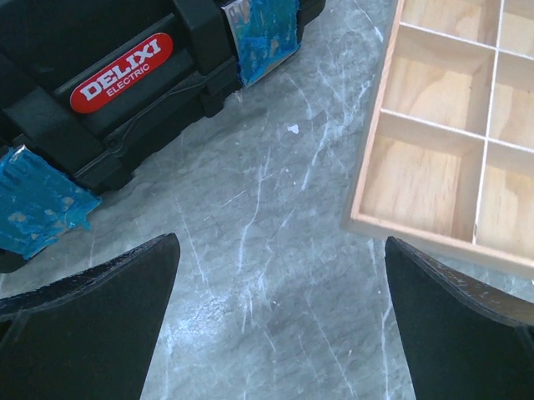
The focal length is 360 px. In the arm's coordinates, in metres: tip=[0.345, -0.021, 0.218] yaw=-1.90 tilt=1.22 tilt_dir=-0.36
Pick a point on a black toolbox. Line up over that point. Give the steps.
Black toolbox: at (34, 52)
Going straight down, the gripper lands at: (275, 290)
Error right in the image ~ -0.133 m
Error up in the image ~ 0.104 m
Image right, in the arm's axes = (cos(yaw), sin(yaw)) = (cos(-1.90), sin(-1.90)) = (-0.323, -0.946)
Image up, in the arm's axes = (-sin(yaw), cos(yaw)) = (0.946, -0.323)
Move = error right * image right + error up * image up = -0.133 * (-0.323, -0.946) + 0.104 * (0.946, -0.323) = (0.141, 0.092) m
Goal = tip + move = (0.345, -0.021) + (0.141, 0.092) = (0.486, 0.071) m
Distance to move = sqrt(0.141**2 + 0.092**2) = 0.168 m
Lined up before the move (within 0.02 m)? 0.168 >= 0.02, so no
